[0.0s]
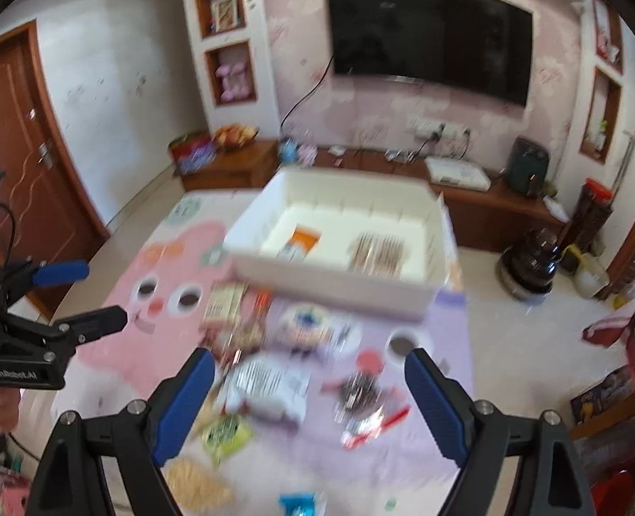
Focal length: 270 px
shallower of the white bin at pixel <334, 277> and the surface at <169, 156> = The white bin at pixel <334, 277>.
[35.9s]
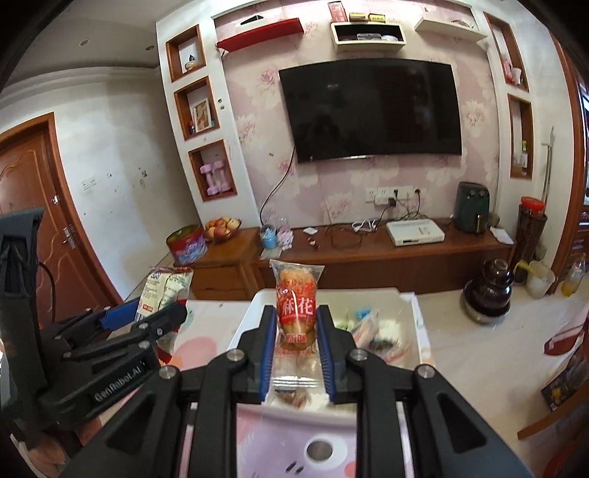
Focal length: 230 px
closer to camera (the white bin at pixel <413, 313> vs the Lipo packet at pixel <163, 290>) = The Lipo packet.
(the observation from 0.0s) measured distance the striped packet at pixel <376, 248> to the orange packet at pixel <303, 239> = 0.143 meters.
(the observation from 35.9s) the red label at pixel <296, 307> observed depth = 0.114 meters.
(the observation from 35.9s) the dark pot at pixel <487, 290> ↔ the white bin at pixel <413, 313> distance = 1.042 meters.
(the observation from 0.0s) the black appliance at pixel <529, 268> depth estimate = 1.027 meters.
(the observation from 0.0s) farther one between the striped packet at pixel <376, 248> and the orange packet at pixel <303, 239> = The orange packet.
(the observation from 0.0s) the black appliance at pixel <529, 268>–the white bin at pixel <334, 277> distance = 1.228 meters.
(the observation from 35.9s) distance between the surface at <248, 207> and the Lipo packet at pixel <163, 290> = 1.372 meters.
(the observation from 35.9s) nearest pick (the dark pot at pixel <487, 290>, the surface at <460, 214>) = The dark pot at pixel <487, 290>.
